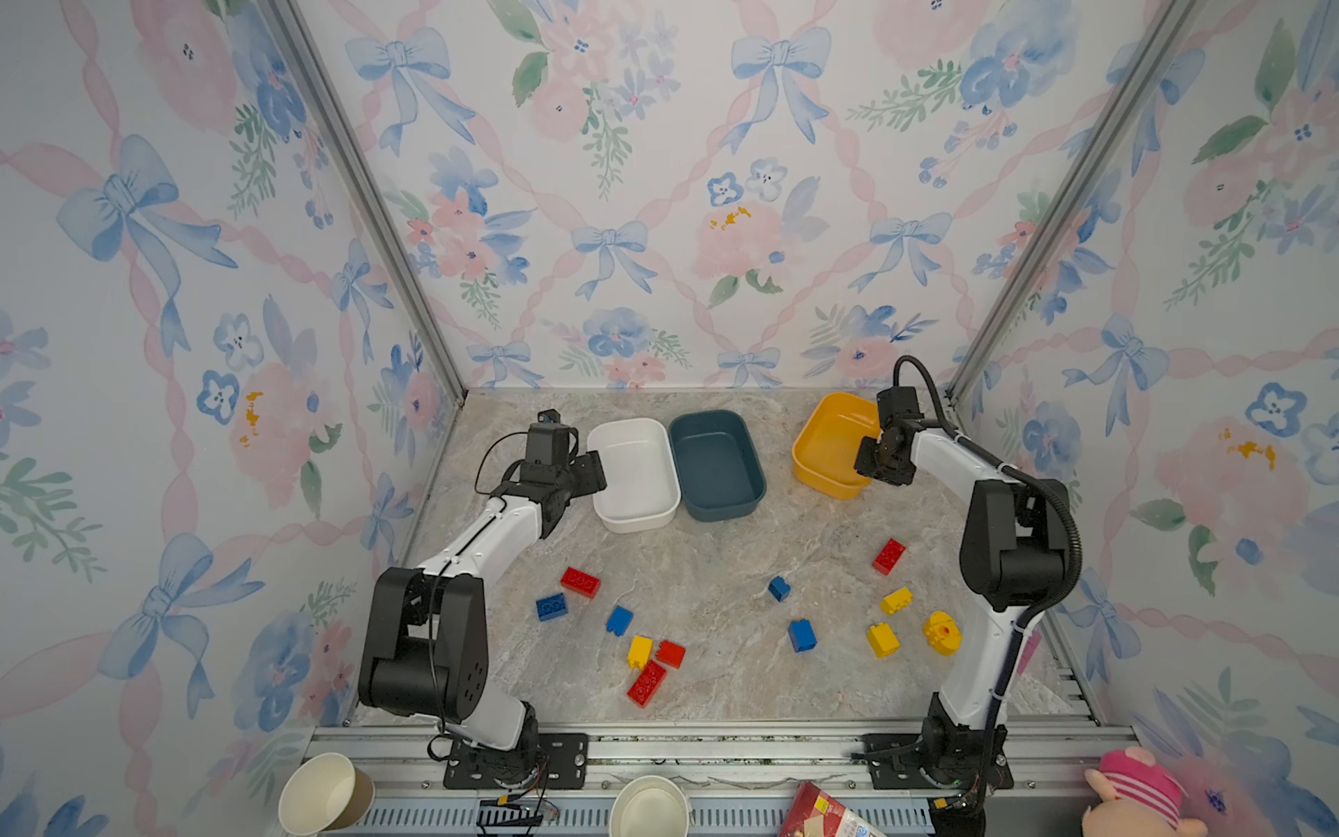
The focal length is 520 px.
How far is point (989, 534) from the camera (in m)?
0.555
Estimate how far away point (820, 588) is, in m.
0.929
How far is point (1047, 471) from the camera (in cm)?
97.2
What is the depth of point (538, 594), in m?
0.918
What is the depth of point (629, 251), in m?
1.003
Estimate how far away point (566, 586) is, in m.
0.917
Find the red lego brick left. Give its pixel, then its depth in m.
(579, 581), 0.911 m
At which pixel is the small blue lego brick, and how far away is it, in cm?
(780, 589), 89.6 cm
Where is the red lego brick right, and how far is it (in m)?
(888, 559), 0.943 m
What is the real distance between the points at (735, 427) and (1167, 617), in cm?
72.7
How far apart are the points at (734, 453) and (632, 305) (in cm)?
37.7
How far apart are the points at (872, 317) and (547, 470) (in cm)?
78.3
